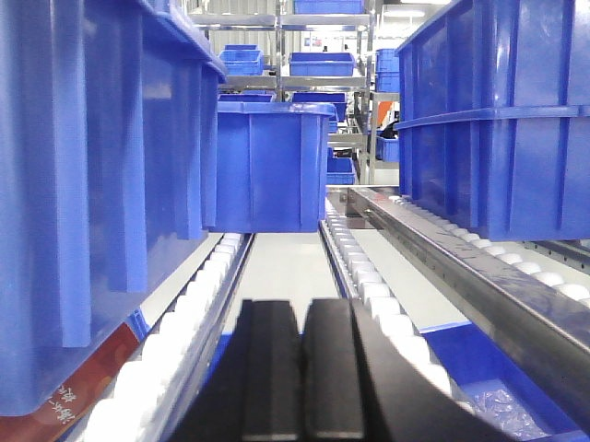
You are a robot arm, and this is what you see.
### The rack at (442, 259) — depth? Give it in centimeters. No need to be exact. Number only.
54

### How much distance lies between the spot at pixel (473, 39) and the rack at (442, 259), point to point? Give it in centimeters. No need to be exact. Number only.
29

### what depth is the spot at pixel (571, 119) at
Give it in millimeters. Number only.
571

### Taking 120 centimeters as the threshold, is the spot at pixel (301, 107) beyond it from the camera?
no

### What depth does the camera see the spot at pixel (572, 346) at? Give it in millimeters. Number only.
265

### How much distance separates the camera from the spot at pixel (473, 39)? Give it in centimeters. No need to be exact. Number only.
59

